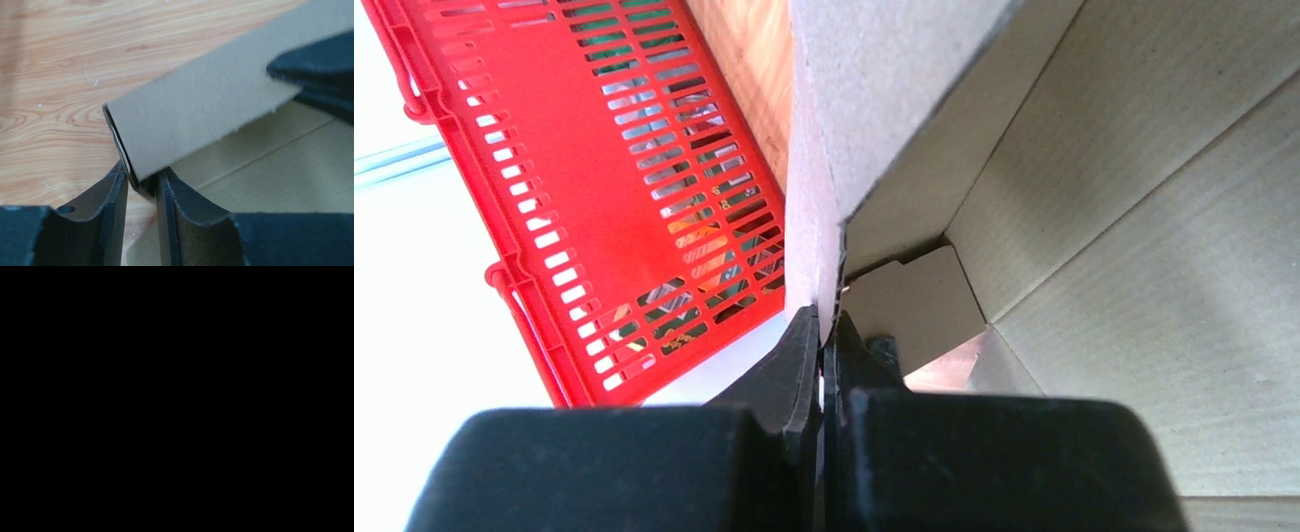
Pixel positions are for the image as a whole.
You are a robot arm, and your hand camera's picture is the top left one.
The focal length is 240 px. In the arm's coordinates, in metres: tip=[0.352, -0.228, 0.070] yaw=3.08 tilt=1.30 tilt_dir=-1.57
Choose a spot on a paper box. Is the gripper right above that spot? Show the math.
Paper box: pixel (203, 105)
Where the gripper would land: (141, 163)
Gap right in the picture ≈ 0.038 m
Gap up in the picture ≈ 0.016 m
Picture right, in the arm's axes = (cos(yaw), sin(yaw)) = (cos(3.08), sin(3.08)) = (-0.998, 0.062)
Picture up, in the arm's axes = (-sin(yaw), cos(yaw)) = (-0.062, -0.998)
Move = gap right × picture right + gap up × picture up = 0.038 × (-0.998, 0.062) + 0.016 × (-0.062, -0.998) = (-0.039, -0.014) m
Target = tip + move = (0.352, -0.228) + (-0.039, -0.014) = (0.313, -0.242) m
Distance to move = √((-0.039)² + (-0.014)²) = 0.041 m
Lined up (within 0.02 m)? 0.041 ≥ 0.02, so no
